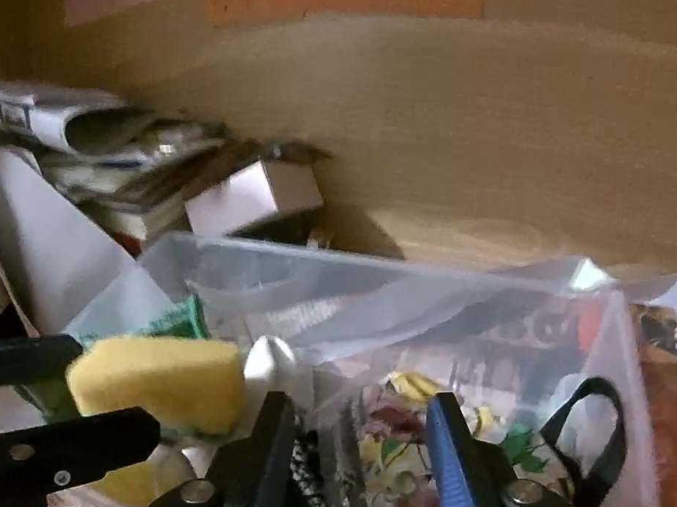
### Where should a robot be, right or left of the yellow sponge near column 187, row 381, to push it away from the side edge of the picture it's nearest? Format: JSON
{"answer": "left"}

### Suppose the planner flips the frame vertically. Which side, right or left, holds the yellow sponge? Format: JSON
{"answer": "left"}

